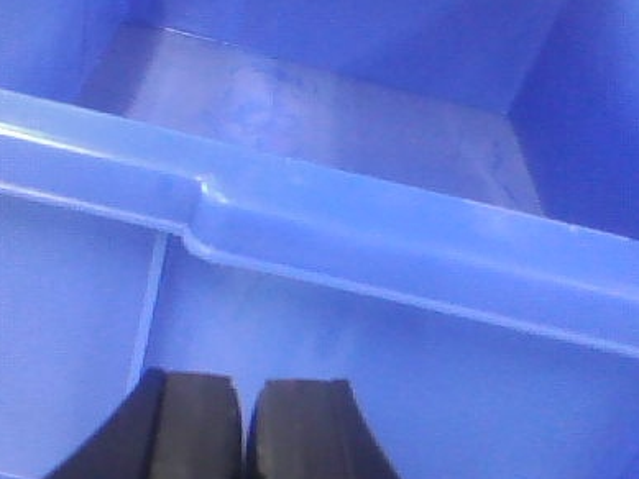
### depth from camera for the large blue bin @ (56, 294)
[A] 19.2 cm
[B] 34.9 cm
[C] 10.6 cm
A

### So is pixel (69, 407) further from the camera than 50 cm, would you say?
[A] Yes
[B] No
B

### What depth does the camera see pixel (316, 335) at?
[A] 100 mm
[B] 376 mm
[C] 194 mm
C

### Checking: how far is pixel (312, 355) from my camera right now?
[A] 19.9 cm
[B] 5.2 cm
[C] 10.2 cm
A

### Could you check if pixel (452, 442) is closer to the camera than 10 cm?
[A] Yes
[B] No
B

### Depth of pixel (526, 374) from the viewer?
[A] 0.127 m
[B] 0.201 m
B

